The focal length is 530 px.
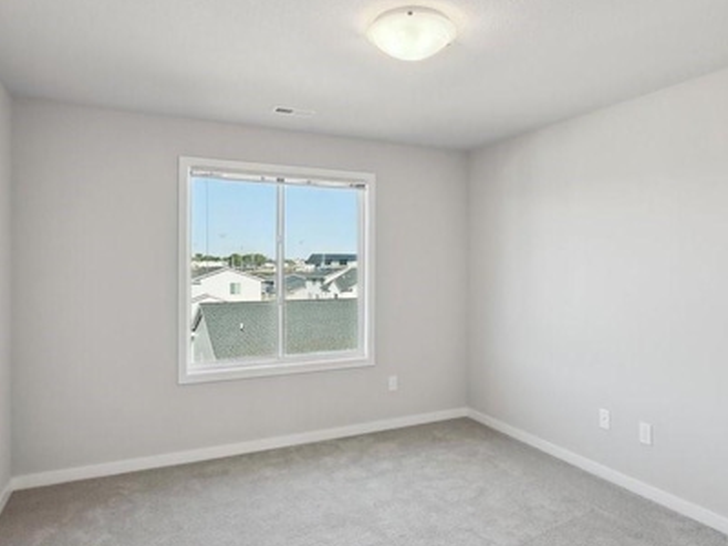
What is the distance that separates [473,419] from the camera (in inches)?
190

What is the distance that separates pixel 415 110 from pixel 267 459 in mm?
2718

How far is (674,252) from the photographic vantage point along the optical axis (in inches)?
122

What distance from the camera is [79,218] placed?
361 cm

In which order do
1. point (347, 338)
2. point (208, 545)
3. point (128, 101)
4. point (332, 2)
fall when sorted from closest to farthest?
point (332, 2) → point (208, 545) → point (128, 101) → point (347, 338)

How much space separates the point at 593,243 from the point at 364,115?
1834 mm

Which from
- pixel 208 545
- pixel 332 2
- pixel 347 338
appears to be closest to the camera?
pixel 332 2

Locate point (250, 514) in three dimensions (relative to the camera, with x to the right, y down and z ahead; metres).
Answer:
(-0.65, 1.39, 3.05)

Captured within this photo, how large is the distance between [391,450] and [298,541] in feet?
4.77

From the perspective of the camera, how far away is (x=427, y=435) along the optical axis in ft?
14.5

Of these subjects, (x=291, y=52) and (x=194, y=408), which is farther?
(x=194, y=408)

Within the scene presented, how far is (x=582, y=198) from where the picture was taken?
3.73m

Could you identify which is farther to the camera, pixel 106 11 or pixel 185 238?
pixel 185 238

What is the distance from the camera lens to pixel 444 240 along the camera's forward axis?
4.89 metres

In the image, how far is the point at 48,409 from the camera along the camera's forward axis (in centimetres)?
351

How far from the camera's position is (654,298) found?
3211 mm

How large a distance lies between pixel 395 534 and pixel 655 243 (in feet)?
7.48

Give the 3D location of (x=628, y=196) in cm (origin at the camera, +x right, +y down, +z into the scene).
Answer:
(169, -48, 338)

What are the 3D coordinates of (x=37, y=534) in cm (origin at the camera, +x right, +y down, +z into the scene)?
(-172, 138, 283)

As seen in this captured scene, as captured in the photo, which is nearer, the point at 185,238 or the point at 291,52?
the point at 291,52

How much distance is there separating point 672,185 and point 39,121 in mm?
3940

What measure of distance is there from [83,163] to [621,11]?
3.27 metres

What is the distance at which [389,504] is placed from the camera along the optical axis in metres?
3.15
